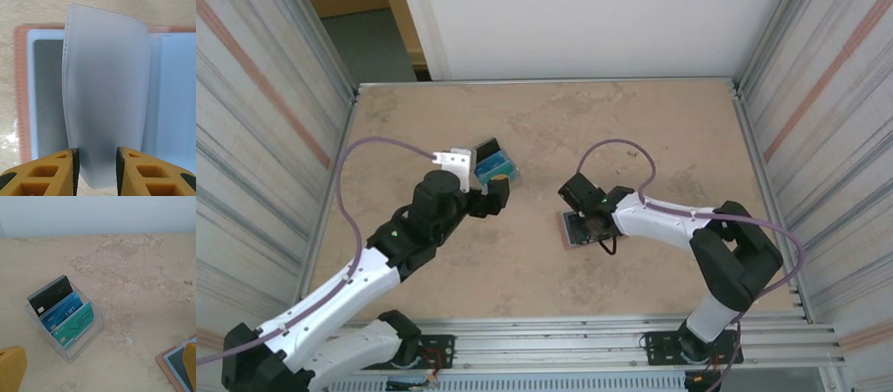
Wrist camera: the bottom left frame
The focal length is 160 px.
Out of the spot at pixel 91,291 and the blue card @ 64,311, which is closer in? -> blue card @ 64,311
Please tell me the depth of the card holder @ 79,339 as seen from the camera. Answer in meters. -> 0.309
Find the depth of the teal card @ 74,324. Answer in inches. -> 11.9
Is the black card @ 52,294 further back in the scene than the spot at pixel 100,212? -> no
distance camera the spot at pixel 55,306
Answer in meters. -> 0.296
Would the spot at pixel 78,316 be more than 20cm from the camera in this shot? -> yes
